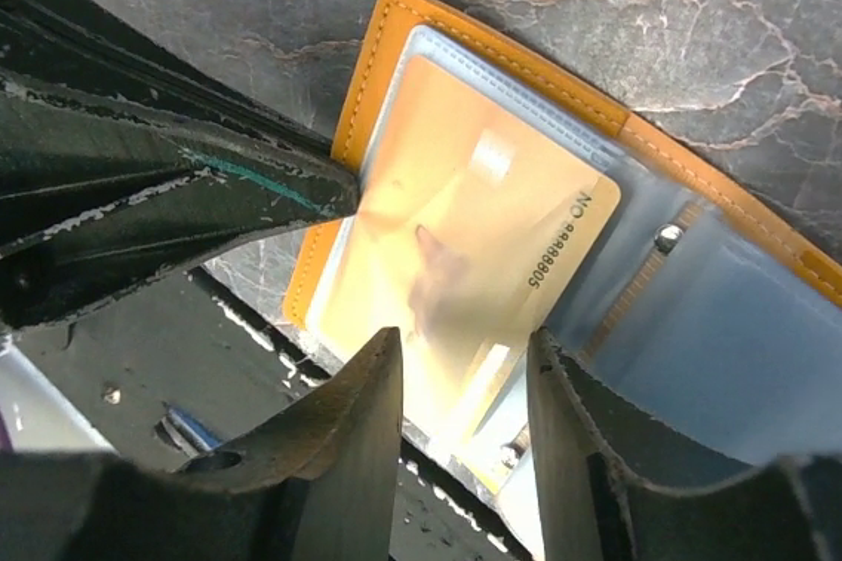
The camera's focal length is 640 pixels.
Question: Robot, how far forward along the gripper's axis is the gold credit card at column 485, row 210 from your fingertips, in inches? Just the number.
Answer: 0.7

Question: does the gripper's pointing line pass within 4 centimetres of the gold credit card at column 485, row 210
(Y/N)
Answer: Y

